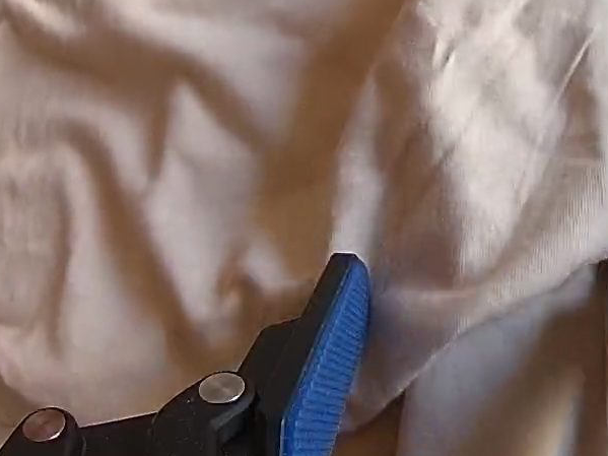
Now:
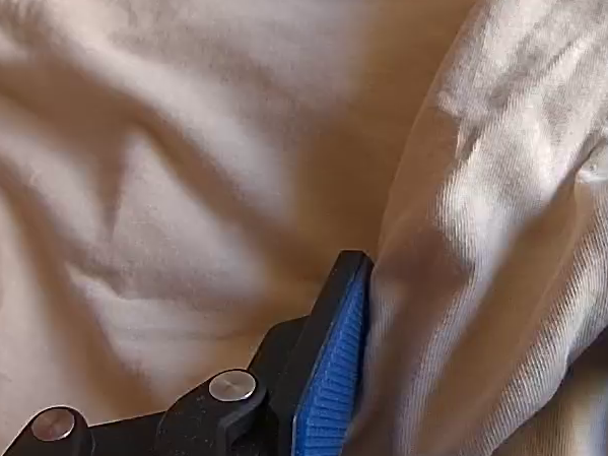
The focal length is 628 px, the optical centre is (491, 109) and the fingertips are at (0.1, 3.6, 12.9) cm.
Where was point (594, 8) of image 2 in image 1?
out of view
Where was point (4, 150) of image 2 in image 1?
[75, 114]
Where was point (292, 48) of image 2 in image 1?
out of view
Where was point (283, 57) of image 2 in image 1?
[300, 2]
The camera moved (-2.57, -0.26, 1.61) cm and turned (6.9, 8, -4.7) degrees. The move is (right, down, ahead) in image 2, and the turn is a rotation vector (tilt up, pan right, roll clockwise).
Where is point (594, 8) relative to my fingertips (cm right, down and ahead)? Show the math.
Match in image 1: out of view, so can't triangulate
Depth by eye ≈ 13.7 cm
Right of the camera = (x − centre x) × depth ÷ focal length = (594 − 491) × 13.7 ÷ 628 = 2.2 cm
Down from the camera = (y − centre y) × depth ÷ focal length = (8 − 109) × 13.7 ÷ 628 = -2.2 cm
Offset = (right, down, depth) − fingertips = (2.2, -2.2, 13.7) − (0.1, 3.6, 12.9) = (2.1, -5.8, 0.8) cm
Between the fingers? no
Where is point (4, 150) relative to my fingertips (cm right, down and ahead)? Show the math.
Match in image 1: (75, 114)
Lens distortion: too large to triangulate
Depth by eye ≈ 14.6 cm
Right of the camera ≈ -14.6 cm
Down from the camera ≈ 1.3 cm
Offset = (right, down, depth) − fingertips = (-14.6, 1.3, 14.6) − (0.1, 3.6, 12.9) = (-14.7, -2.3, 1.7) cm
Between the fingers? no
